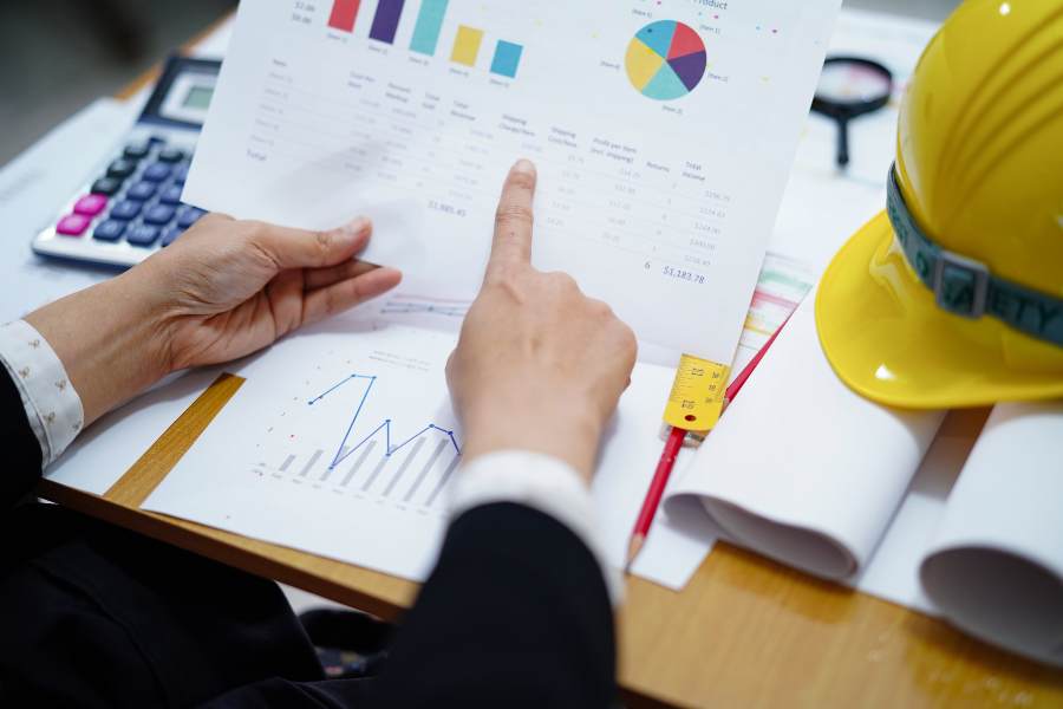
(1) Along the viewing direction, how far away is the calculator?
Solution: 821 millimeters.
(2) Along the viewing direction, how far away is the white shirt cuff at (534, 494)?
Solution: 523 millimeters.
(3) Along the viewing direction, how far away is the red pencil?
Solution: 621 millimeters.
(4) Along the viewing direction, how far away is the magnifying glass?
Solution: 891 millimeters.
(5) Along the viewing direction, how far away is pixel (835, 407)?
Solution: 594 millimeters.
(6) Along the viewing direction, how far away is pixel (246, 417)?
Solution: 659 millimeters.
